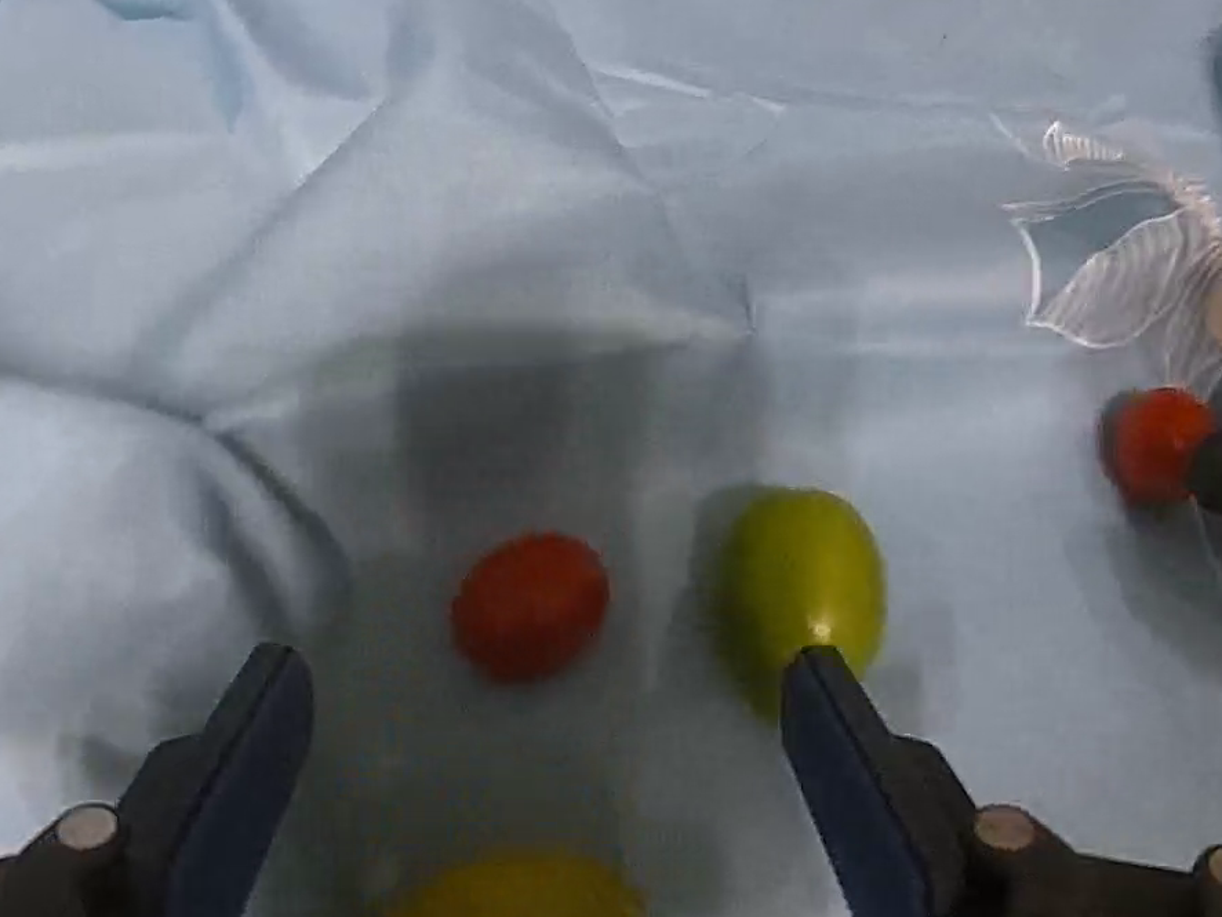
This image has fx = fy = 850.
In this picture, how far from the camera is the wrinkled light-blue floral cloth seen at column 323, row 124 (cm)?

21.5 cm.

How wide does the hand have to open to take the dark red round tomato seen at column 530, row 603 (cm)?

3.0 cm.

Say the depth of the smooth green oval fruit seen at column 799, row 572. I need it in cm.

14.4 cm.

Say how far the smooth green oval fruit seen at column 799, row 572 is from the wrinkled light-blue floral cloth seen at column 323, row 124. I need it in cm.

17.0 cm.

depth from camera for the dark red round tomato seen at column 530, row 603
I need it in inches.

5.8 in.

